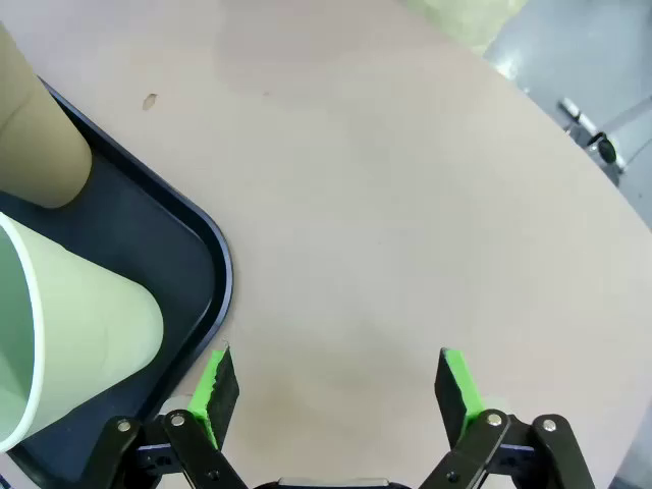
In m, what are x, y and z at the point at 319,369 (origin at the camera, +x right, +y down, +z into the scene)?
(-0.006, 0.077, 0.246)

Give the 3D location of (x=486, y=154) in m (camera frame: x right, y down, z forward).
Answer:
(0.136, -0.088, 0.290)

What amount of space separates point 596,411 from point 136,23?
22.86 inches

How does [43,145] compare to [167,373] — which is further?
[167,373]

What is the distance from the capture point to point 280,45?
0.281m

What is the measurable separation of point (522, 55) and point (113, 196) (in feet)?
6.153

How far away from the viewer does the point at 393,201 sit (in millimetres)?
271

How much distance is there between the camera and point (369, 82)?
0.938ft

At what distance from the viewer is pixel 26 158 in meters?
0.164

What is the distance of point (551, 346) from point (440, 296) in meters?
0.119

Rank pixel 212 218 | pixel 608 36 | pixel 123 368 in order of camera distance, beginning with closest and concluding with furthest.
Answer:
pixel 123 368
pixel 212 218
pixel 608 36

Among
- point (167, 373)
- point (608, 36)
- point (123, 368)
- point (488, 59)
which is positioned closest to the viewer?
point (123, 368)

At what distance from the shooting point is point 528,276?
0.912 ft

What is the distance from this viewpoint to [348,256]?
0.260m

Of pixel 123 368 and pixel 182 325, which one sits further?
pixel 182 325

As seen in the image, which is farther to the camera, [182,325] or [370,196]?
[370,196]

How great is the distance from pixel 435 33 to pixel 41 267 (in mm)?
368

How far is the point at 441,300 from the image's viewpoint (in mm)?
264

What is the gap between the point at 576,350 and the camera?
0.902ft

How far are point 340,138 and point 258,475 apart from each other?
0.845ft

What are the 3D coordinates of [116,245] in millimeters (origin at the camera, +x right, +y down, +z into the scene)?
(-151, -9, 234)

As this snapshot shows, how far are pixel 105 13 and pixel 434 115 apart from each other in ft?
1.123

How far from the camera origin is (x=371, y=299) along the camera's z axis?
0.258 meters
